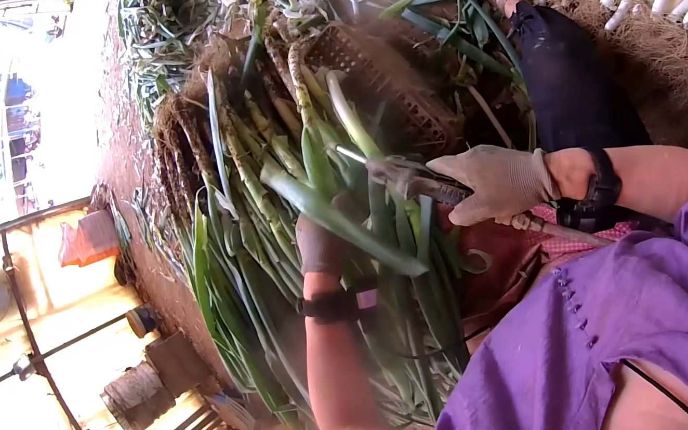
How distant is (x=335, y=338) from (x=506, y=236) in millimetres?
277

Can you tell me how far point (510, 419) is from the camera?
18.9cm

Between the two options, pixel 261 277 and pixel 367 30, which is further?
pixel 367 30

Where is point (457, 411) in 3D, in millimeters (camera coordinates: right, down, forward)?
(92, 173, 226)

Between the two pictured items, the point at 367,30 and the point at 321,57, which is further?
the point at 367,30

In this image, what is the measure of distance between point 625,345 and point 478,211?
0.622 ft

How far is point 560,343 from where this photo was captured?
19.9cm

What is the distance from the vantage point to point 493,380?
240 mm

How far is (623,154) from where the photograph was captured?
0.711 feet

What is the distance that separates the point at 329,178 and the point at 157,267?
2539mm

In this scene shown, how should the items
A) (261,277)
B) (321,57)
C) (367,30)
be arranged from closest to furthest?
(261,277) → (321,57) → (367,30)

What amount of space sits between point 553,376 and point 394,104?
58.0cm

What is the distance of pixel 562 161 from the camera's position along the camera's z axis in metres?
0.24

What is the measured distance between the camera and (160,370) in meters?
2.18

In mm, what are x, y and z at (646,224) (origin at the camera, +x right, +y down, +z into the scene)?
(392, 16, 278)

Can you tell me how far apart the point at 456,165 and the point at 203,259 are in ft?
1.82

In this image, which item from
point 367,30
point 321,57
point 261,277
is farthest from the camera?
point 367,30

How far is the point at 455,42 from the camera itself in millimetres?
723

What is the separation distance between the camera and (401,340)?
41.1 cm

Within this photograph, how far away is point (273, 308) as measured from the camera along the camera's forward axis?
2.021 feet

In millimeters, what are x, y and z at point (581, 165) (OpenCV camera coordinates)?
(217, -46, 233)

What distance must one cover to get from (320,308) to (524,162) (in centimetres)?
27.3
